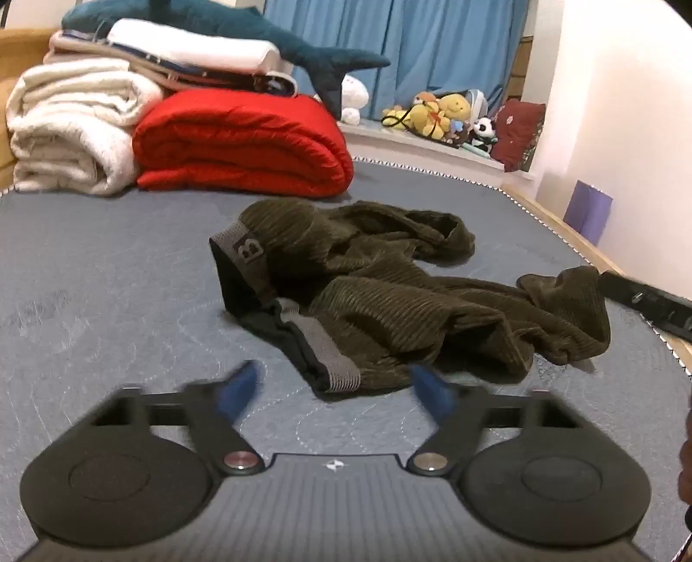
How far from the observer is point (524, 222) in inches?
41.54

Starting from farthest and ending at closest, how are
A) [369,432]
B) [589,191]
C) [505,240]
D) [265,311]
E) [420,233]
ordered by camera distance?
[589,191]
[505,240]
[420,233]
[265,311]
[369,432]

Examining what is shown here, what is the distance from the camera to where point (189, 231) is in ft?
2.009

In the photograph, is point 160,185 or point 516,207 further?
point 516,207

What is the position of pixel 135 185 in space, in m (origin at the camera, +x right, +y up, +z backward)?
(-0.617, 0.302, -0.765)

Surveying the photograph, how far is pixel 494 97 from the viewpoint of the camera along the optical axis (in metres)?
1.602

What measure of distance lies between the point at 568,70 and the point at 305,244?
168.2 cm

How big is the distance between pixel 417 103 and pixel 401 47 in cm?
52.6

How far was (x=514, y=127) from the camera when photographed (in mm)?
1261

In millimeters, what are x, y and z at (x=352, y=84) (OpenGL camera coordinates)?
(42, 858, -1152)

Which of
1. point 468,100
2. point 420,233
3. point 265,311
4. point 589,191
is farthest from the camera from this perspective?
point 468,100

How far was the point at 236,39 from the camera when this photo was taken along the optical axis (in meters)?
0.697

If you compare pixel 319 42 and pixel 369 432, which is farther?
pixel 319 42

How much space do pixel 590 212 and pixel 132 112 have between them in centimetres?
170.5

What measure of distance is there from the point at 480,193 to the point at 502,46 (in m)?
1.284

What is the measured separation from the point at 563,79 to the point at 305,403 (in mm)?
1759

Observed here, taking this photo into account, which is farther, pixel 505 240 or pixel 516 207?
pixel 516 207

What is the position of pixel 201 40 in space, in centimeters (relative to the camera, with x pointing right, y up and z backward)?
(-39.0, 67.9, -61.3)

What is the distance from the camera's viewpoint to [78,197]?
677 mm

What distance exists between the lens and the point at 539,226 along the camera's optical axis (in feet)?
3.462

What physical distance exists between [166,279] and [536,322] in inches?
23.81

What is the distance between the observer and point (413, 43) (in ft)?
4.843

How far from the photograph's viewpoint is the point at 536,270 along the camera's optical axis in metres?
0.738
